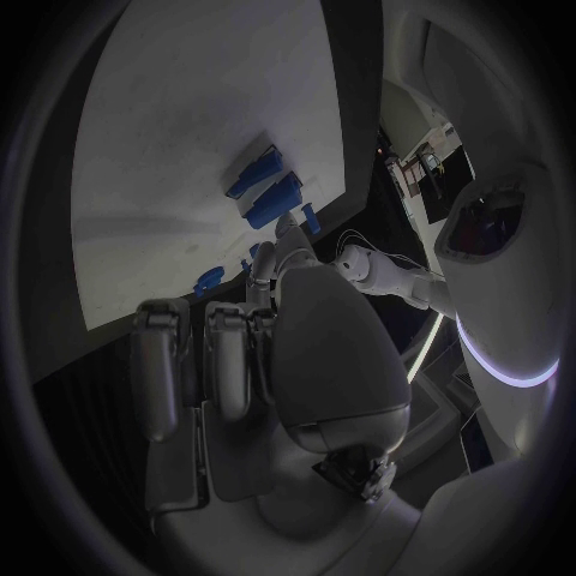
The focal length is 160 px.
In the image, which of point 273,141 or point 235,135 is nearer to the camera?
point 235,135

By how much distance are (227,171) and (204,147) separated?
0.033m

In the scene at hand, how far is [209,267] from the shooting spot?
0.284 metres

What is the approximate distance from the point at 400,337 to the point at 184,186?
1628 mm

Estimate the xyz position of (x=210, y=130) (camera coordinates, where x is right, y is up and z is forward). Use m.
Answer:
(-0.048, 0.082, 0.079)

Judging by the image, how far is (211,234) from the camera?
18.3cm

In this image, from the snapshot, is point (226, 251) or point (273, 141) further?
point (226, 251)

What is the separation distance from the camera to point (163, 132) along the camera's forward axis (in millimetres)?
60

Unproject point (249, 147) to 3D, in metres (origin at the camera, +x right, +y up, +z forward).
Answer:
(-0.028, 0.092, 0.110)

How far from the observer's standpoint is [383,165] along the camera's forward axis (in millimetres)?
1297

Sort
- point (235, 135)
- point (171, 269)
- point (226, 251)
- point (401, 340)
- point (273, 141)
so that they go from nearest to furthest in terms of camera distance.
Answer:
point (235, 135) → point (273, 141) → point (171, 269) → point (226, 251) → point (401, 340)

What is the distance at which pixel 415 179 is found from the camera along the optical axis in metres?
1.799

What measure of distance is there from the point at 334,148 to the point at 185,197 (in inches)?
6.78

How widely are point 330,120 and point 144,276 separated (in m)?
0.242

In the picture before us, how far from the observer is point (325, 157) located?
17.6 centimetres

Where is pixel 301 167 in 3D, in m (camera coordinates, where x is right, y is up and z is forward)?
(0.021, 0.116, 0.173)

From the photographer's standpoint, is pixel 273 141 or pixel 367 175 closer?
pixel 273 141

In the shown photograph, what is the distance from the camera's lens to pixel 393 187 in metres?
1.315

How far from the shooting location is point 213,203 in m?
0.145

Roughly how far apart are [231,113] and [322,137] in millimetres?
104

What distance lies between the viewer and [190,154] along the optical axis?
8.5 cm

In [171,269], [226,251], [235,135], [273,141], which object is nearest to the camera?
[235,135]

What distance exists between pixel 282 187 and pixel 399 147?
1.404 metres
